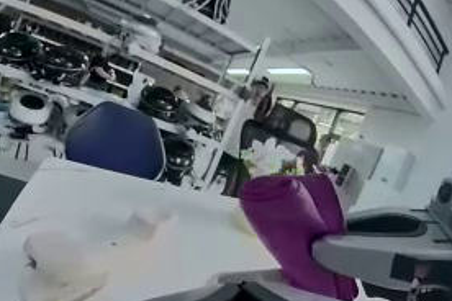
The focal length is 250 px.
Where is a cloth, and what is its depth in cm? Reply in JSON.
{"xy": [293, 229], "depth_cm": 18.1}
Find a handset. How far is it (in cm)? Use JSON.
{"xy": [72, 259], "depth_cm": 18.3}
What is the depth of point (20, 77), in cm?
125.0
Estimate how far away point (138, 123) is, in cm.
108.1
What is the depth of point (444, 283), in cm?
12.9
